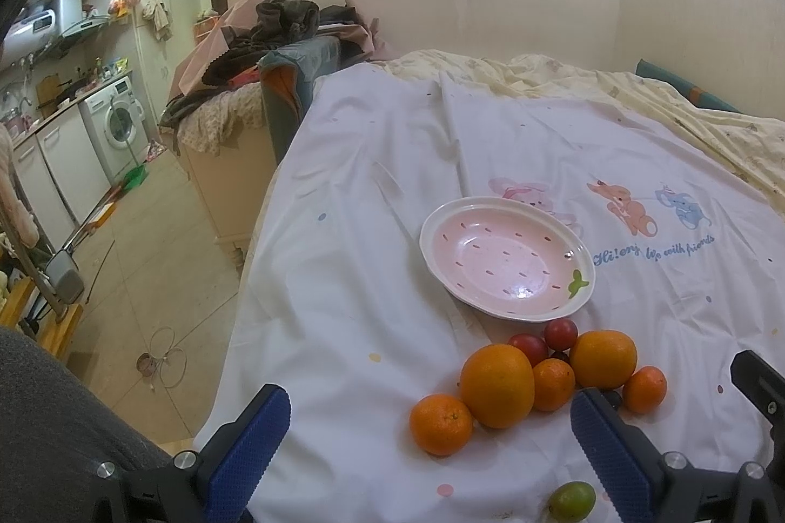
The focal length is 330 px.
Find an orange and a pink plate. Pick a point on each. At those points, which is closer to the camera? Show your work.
Orange: at (497, 384), depth ~ 21.9 cm
Pink plate: at (507, 257), depth ~ 38.2 cm
Depths: 21.9 < 38.2
Closer to the camera: orange
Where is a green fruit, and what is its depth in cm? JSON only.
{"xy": [572, 501], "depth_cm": 17.5}
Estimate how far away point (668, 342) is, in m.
0.29
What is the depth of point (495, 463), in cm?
21.2
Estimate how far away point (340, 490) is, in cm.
17.7
